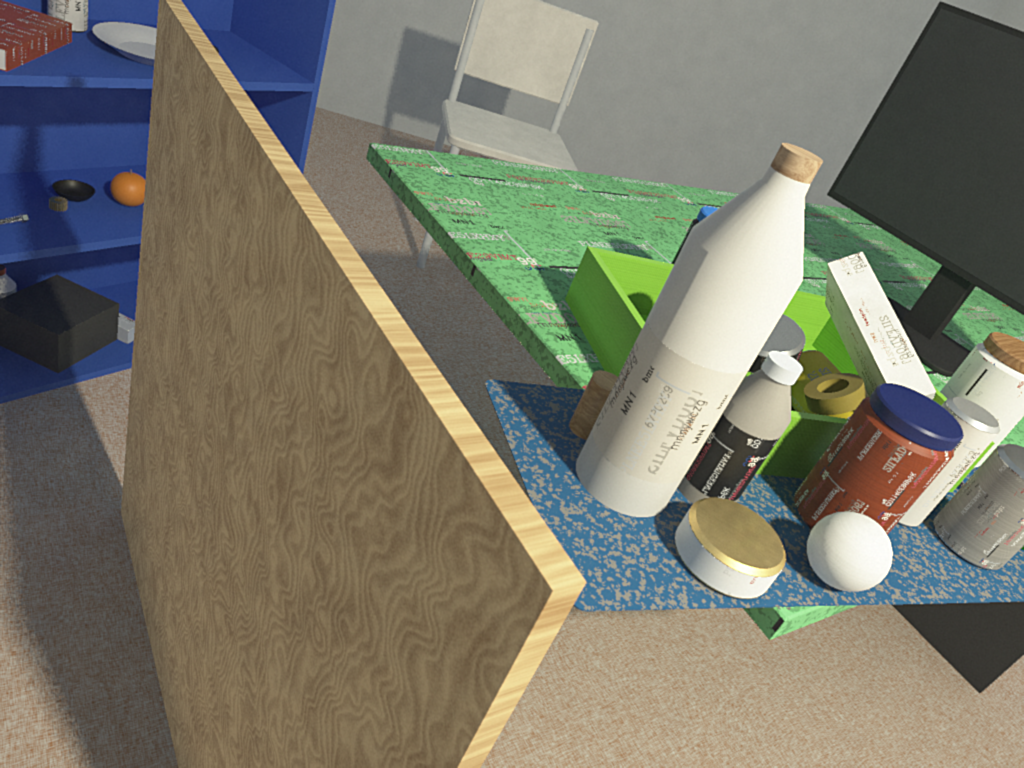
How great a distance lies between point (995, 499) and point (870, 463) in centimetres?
17.0

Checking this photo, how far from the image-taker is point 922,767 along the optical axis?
155.0 centimetres

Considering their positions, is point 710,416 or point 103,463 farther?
point 103,463

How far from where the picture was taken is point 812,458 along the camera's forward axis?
0.778 meters

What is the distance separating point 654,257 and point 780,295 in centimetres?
65.7

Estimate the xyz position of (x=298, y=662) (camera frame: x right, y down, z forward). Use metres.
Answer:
(-0.180, 0.234, 0.647)

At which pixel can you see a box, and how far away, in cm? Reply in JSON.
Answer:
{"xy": [871, 328], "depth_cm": 80.5}

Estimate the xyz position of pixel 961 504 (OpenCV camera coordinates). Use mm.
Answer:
(448, 120, 766)

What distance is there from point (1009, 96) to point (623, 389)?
0.938 metres

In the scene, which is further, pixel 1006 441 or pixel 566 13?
pixel 566 13

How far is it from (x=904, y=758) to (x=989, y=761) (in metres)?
0.230

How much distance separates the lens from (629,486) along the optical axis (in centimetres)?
63.5

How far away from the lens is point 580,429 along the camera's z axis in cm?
71.8

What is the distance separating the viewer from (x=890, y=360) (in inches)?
30.92

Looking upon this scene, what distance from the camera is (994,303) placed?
1.643 m

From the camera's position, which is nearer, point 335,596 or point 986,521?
point 335,596

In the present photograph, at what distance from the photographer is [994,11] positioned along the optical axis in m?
3.685

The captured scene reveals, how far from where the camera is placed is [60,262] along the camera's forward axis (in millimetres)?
1785

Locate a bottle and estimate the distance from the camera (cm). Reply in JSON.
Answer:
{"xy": [744, 432], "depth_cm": 64.7}
